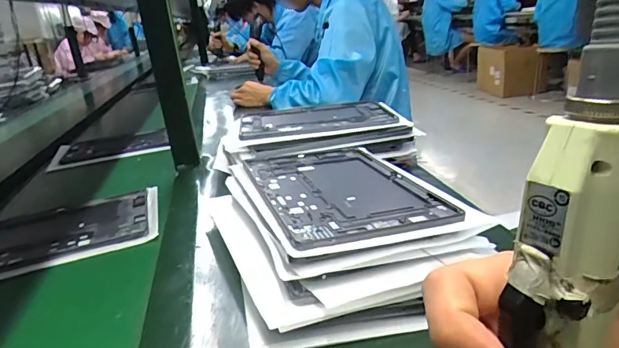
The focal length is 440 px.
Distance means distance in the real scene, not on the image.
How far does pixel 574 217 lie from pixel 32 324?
1.584 ft

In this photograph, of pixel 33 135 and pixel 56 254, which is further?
pixel 33 135

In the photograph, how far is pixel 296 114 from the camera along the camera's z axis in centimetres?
78.6

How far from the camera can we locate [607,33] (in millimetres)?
134

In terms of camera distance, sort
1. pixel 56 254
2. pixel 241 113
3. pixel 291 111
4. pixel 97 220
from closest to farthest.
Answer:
pixel 56 254, pixel 97 220, pixel 291 111, pixel 241 113

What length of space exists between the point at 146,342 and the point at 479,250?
11.86 inches

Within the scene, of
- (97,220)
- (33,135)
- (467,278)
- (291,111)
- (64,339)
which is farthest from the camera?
(33,135)

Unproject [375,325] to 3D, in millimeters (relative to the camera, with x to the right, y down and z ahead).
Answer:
(53, 122, 355)

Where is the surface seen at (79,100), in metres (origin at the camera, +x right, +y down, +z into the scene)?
(-1.080, -0.348, 2.060)

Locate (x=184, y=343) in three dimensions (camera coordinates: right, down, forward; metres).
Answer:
(-0.098, 0.134, 0.345)

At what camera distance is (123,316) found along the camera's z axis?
0.407 m

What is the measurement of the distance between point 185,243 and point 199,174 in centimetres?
23.5

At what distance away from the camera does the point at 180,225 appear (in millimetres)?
556

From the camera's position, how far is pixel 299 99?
41.07 inches

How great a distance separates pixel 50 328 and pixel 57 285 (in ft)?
0.257

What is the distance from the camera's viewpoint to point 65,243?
0.548 meters

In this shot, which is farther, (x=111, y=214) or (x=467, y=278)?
(x=111, y=214)

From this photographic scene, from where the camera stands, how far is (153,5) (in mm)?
640

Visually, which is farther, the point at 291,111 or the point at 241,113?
the point at 241,113

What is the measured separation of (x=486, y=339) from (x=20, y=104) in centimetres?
198.1

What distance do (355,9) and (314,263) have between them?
806 millimetres

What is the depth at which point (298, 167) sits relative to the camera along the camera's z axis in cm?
56.6

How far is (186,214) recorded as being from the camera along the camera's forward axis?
1.926ft
